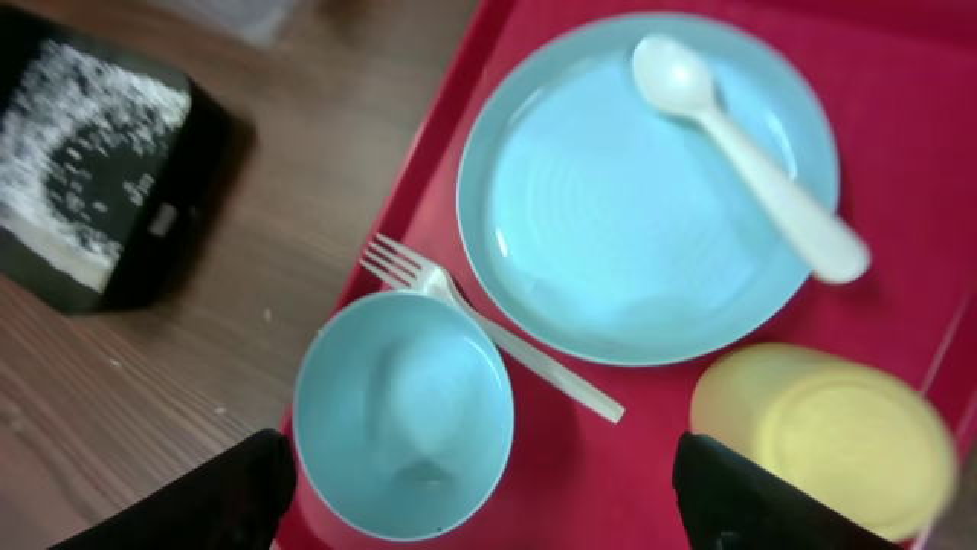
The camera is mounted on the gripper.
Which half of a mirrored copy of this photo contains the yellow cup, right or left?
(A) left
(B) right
A

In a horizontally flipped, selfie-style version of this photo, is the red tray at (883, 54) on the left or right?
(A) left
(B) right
A

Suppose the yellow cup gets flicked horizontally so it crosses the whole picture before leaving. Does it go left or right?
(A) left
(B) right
A

